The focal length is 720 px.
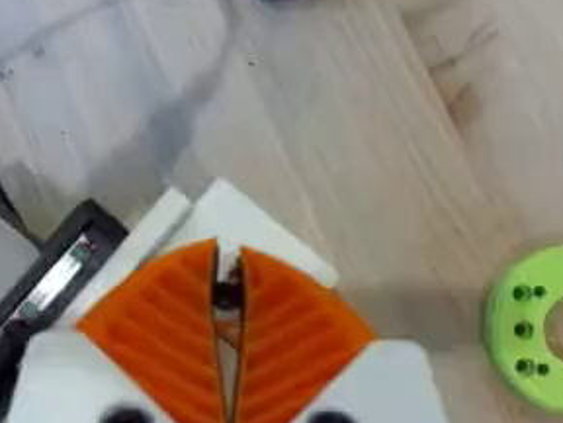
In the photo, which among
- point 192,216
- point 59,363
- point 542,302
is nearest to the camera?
point 59,363

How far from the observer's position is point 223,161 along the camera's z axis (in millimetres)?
383

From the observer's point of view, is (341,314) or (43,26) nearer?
(341,314)

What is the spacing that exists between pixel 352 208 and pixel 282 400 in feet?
0.849

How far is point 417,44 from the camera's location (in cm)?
38.4

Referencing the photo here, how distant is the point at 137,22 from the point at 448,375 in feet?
0.818

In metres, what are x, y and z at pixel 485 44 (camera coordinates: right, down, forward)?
(0.104, -0.086, 0.383)

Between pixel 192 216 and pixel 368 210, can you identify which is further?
pixel 368 210

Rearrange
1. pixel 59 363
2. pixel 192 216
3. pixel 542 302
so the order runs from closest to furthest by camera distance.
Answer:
pixel 59 363 → pixel 192 216 → pixel 542 302

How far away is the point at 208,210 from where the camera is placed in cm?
20.3

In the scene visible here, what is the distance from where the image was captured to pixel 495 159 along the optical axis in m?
0.381

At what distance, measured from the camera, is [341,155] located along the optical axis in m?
0.382

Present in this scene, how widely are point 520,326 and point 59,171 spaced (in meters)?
0.253

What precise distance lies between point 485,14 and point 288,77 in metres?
0.105

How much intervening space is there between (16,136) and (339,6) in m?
0.188

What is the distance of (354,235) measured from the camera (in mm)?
380

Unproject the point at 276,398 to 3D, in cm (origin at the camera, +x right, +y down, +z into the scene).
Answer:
(-0.1, 3.4, 12.8)

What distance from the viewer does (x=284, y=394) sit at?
129 millimetres

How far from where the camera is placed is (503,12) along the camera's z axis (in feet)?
1.259

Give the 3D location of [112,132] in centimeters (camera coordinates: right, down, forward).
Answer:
(-9.2, -4.3, 38.5)

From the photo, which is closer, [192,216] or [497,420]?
[192,216]

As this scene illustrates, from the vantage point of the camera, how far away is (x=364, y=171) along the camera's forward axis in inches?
15.02

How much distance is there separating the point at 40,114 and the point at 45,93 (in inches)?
0.49
